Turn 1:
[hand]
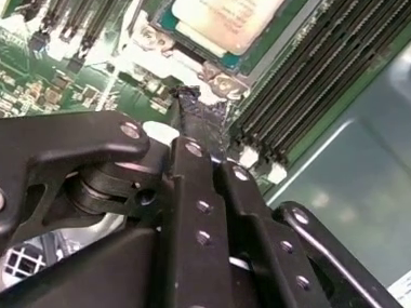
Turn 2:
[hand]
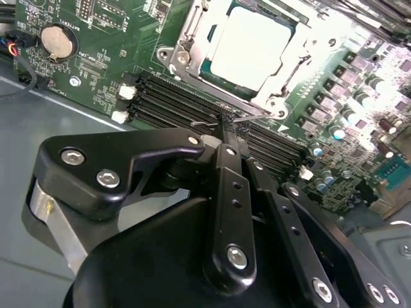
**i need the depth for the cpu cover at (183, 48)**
Somewhere near 16 cm.

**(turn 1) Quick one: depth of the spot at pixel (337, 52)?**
Its depth is about 23 cm.

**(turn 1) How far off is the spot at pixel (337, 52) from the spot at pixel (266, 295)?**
It comes to 17 cm.

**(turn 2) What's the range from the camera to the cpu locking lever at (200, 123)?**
Its depth is about 19 cm.

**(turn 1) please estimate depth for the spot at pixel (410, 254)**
Its depth is about 17 cm.

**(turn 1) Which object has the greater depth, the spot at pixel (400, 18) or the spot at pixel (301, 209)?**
I think the spot at pixel (400, 18).

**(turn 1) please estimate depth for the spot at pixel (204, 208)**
It's roughly 10 cm from the lens.

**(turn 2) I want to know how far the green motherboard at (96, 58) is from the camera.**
Close to 18 cm.

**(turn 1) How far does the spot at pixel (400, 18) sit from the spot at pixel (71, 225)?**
That's roughly 19 cm.

